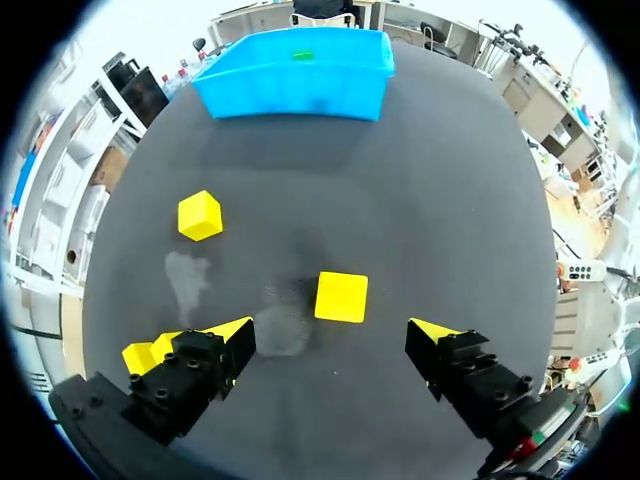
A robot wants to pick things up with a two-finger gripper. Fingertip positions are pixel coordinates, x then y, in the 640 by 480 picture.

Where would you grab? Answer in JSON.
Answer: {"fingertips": [[304, 293], [375, 302]]}

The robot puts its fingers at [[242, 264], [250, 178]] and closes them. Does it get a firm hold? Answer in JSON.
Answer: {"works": false, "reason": "misses"}

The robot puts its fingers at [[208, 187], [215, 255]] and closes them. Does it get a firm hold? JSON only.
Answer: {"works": true}

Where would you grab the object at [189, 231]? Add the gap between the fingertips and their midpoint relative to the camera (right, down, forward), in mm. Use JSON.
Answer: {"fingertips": [[198, 190], [216, 257]], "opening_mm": 79, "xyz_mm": [-114, -23, 169]}

